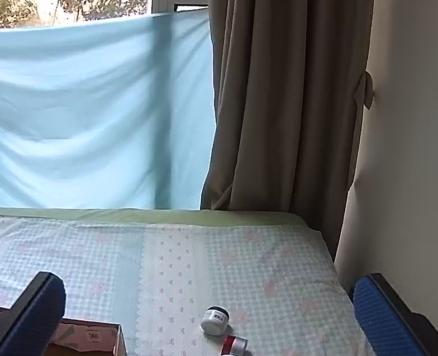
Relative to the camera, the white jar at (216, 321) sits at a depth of 68.8 centimetres.
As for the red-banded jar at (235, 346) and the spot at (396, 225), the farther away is the spot at (396, 225).
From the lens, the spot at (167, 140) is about 125.5 centimetres away.
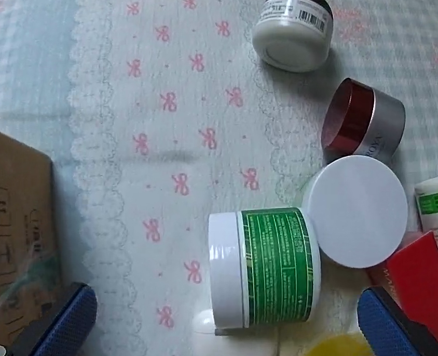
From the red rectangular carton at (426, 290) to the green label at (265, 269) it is 11.9 centimetres.
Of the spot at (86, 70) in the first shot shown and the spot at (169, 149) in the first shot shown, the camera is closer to the spot at (86, 70) in the first shot shown.
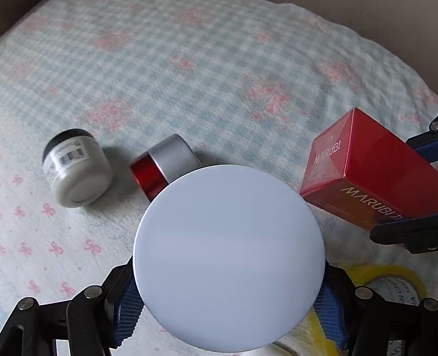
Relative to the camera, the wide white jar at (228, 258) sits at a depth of 8.0 centimetres.
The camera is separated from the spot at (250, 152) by 21.5 centimetres.
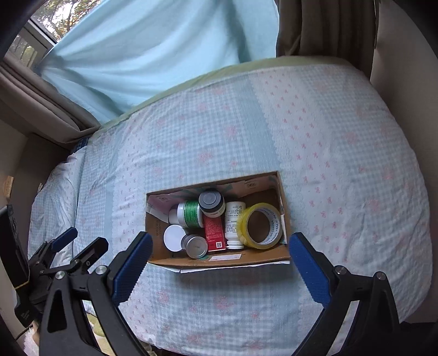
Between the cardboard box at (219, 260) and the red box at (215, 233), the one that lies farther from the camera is the red box.
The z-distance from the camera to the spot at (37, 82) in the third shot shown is 24.8 centimetres.
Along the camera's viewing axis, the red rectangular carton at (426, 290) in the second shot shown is 17.0 centimetres out.
